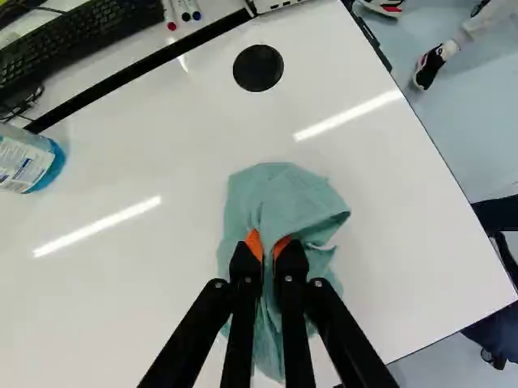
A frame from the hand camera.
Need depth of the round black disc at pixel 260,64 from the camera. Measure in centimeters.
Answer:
34.0 cm
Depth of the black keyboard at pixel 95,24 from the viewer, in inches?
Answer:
13.6 in
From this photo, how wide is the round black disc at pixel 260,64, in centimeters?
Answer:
9.0 cm
